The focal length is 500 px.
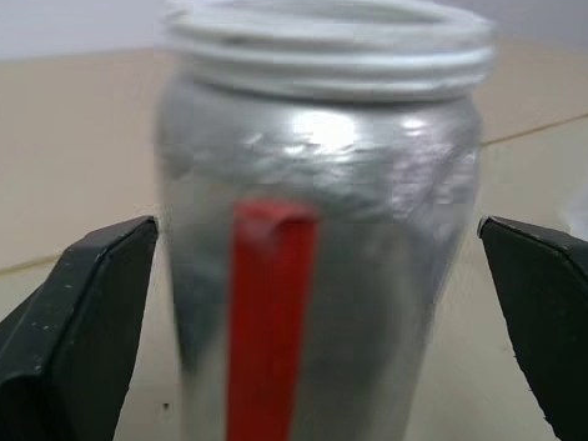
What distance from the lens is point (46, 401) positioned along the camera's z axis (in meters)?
0.058

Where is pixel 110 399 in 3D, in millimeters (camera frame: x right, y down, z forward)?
(-27, 26, 72)

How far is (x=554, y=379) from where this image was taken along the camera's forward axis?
0.076 m

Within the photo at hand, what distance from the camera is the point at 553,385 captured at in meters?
0.076

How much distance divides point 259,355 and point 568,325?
0.150 ft

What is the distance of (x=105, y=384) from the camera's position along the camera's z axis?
0.230 ft

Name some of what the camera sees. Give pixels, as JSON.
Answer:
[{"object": "jar", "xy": [322, 245]}]

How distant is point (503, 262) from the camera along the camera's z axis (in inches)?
3.71

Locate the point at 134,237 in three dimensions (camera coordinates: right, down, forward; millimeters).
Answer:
(-28, 3, 85)

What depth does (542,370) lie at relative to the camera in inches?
3.13

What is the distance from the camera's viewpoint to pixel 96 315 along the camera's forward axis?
68 millimetres

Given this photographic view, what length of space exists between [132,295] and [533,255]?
0.068 meters

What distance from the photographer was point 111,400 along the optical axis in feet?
0.236
